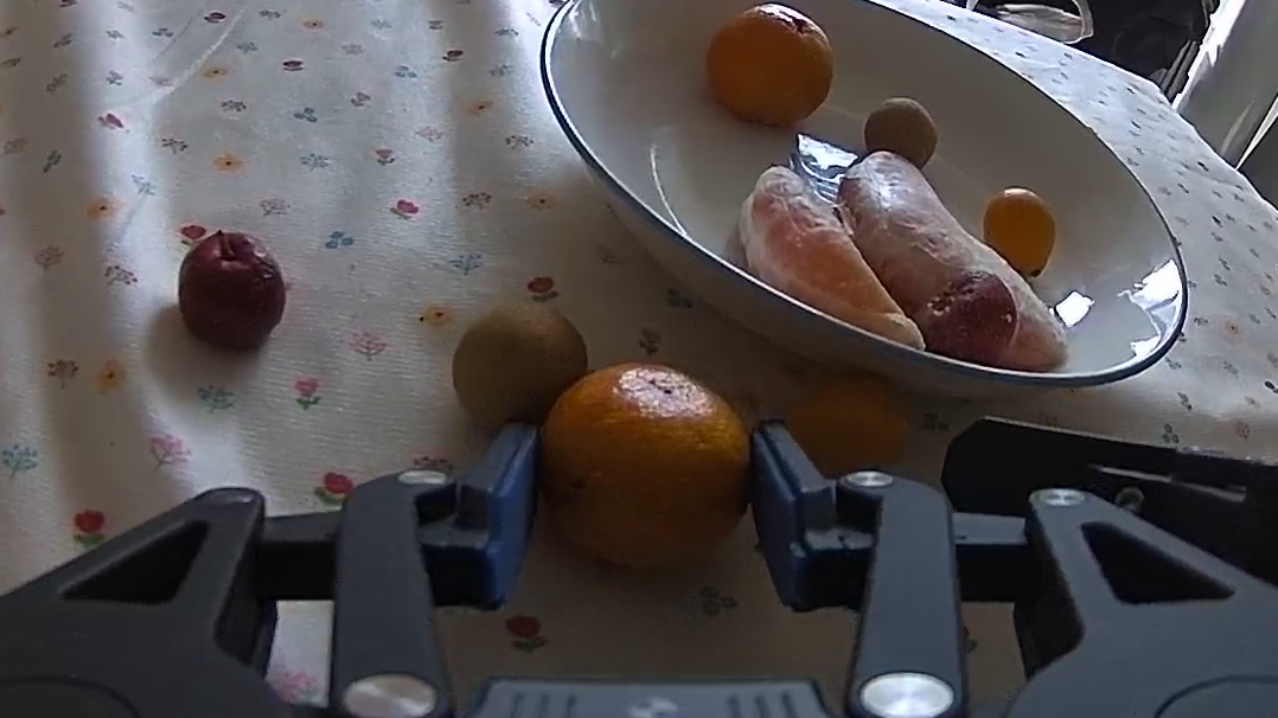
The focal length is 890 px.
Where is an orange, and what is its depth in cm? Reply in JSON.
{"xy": [641, 454], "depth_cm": 12.8}
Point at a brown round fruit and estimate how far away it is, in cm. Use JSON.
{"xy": [898, 128], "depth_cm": 28.4}
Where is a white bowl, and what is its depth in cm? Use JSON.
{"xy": [621, 58], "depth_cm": 26.7}
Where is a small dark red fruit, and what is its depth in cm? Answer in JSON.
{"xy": [232, 293], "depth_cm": 16.5}
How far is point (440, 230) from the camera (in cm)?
21.9
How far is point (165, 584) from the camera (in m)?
0.077
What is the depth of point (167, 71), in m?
0.241
